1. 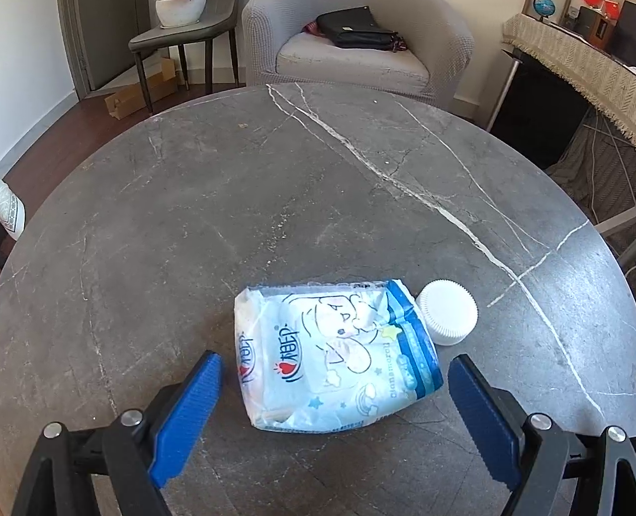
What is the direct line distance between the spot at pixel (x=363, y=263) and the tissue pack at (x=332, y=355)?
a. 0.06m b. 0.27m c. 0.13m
a

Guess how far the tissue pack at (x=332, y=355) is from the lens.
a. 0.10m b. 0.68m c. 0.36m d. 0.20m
a

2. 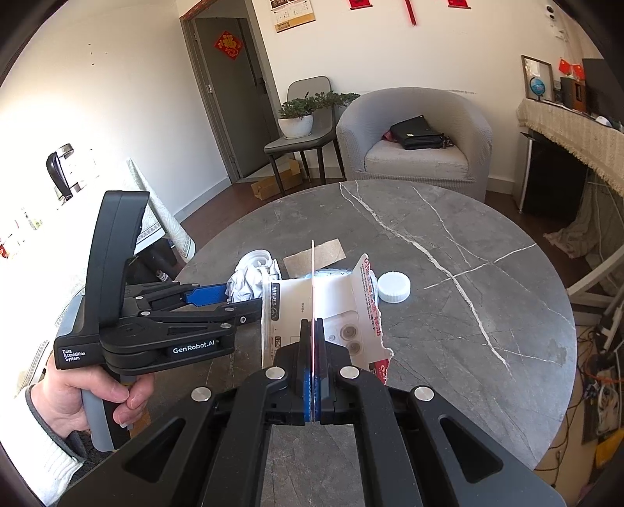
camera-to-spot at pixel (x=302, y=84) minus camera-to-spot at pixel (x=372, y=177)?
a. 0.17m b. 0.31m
b

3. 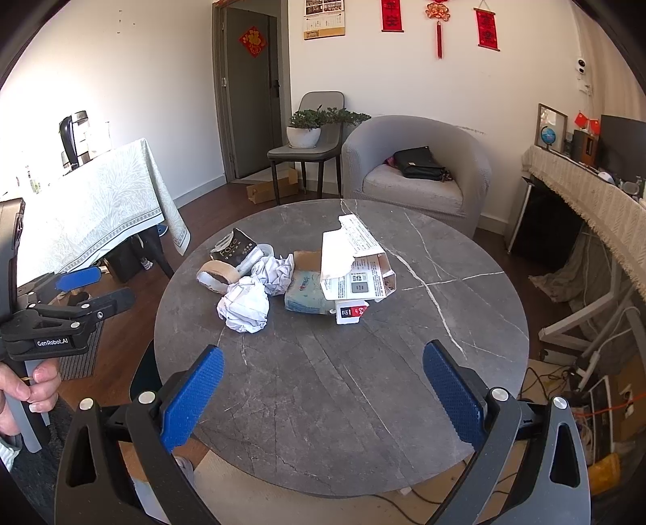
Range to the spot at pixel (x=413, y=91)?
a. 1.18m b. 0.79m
a

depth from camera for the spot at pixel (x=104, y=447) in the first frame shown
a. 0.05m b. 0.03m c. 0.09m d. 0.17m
a

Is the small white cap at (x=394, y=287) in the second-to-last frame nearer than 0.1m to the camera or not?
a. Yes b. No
b

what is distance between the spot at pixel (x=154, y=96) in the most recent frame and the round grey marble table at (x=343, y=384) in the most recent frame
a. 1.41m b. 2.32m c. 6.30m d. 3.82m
b

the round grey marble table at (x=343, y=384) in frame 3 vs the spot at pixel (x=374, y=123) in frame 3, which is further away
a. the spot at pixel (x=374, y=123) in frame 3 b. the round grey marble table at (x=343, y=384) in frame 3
a

